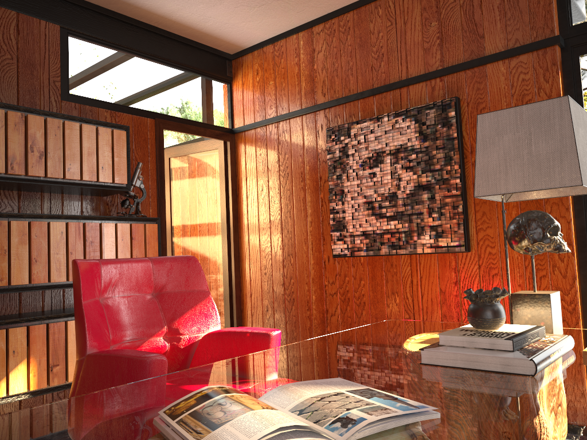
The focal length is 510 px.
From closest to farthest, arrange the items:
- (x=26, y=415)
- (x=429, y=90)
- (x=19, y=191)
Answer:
(x=26, y=415) → (x=19, y=191) → (x=429, y=90)

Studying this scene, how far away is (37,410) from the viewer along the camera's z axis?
105cm

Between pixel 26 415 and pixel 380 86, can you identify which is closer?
pixel 26 415

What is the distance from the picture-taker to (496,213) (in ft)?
8.96

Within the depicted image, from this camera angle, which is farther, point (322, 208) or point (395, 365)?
point (322, 208)

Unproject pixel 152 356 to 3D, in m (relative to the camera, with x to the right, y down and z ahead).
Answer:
(-0.41, 0.40, 1.49)

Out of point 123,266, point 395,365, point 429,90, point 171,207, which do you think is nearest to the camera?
point 395,365

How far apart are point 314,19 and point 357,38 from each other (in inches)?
15.9

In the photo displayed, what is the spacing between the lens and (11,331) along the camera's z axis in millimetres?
2416

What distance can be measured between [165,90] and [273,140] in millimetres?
847

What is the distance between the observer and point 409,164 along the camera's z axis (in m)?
3.00

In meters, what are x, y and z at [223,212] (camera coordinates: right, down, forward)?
(-0.55, -0.06, 4.05)

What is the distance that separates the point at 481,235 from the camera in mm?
2780

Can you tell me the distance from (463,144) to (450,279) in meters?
0.77

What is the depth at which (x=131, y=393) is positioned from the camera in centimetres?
115

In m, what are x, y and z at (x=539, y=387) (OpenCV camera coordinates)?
(0.51, 0.35, 1.05)

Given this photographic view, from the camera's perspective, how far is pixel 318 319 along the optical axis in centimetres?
349

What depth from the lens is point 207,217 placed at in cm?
414

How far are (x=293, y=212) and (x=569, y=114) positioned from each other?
232 centimetres

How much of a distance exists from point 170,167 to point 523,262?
2.92 m

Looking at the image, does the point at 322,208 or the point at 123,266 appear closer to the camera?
the point at 123,266

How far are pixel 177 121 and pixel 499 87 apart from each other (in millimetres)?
2159

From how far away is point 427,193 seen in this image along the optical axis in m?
2.91
